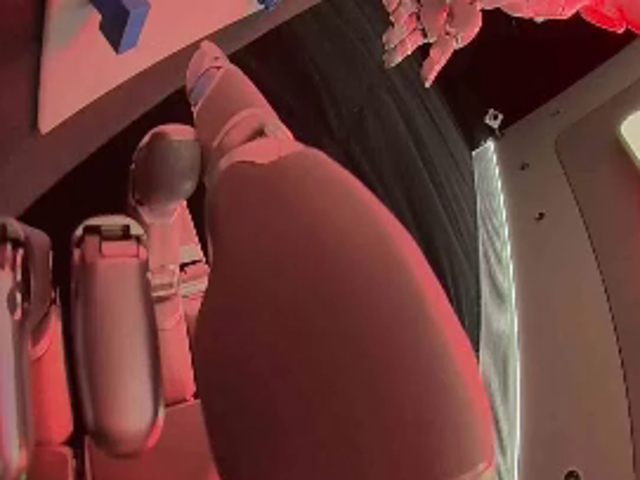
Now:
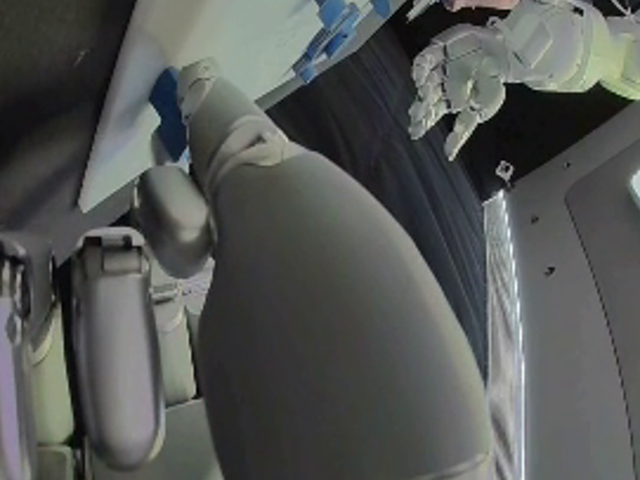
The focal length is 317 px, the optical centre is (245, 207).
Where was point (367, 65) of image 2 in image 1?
[348, 14]
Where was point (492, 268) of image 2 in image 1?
[483, 217]
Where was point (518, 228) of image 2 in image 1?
[508, 174]
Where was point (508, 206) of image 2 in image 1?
[498, 155]
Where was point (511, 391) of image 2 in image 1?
[502, 343]
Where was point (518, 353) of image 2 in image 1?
[509, 299]
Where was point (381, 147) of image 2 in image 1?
[365, 96]
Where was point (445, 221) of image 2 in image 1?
[433, 168]
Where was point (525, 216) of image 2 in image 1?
[515, 163]
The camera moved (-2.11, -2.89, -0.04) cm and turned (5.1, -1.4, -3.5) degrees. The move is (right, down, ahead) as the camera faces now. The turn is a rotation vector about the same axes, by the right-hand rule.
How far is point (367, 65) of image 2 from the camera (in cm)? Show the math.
Match in image 1: (348, 14)
Lens distortion: too large to triangulate
Estimated depth ≈ 163.9 cm
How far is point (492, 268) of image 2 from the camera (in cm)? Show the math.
Match in image 1: (483, 217)
Lens distortion: too large to triangulate
Estimated depth ≈ 201.4 cm
